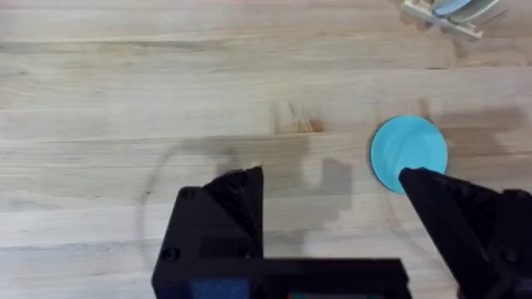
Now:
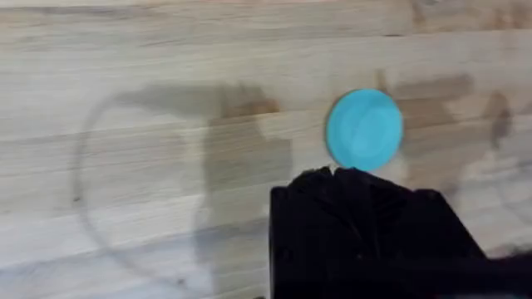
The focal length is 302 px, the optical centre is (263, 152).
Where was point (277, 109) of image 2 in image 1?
[323, 129]
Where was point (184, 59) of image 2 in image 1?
[245, 83]
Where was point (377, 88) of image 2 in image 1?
[421, 116]
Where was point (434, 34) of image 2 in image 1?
[478, 68]
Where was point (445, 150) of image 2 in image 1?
[495, 181]
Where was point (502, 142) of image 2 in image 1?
out of view
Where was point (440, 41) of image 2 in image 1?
[485, 74]
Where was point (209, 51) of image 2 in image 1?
[266, 77]
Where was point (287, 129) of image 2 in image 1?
[331, 148]
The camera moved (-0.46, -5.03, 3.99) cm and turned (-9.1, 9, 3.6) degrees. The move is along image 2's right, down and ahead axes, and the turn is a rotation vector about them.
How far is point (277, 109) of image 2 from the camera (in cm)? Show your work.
Match in image 1: (323, 129)
Lens distortion: small
Without the rotation = (323, 129) rotated by (9.1, -9, -3.6) degrees = (273, 78)
Shift in y = 78 - 109 = -31 px
Pixels from centre = 78 - 152 = -74 px
Depth = (focal length * move down - pixels from centre * move ahead) / shift = (302 * (-5.03) - (-74) * 3.99) / (-31) = (-1519.06 - (-295.26)) / (-31) = -1223.8 / (-31) = 39.5 cm
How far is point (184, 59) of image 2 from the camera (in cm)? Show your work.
Match in image 1: (245, 83)
Lens distortion: small
Without the rotation = (245, 83) rotated by (9.1, -9, -3.6) degrees = (188, 31)
Shift in y = 31 - 59 = -28 px
Pixels from centre = 31 - 152 = -121 px
Depth = (focal length * move down - pixels from centre * move ahead) / shift = (302 * (-5.03) - (-121) * 3.99) / (-28) = (-1519.06 - (-482.79)) / (-28) = -1036.27 / (-28) = 37.0 cm
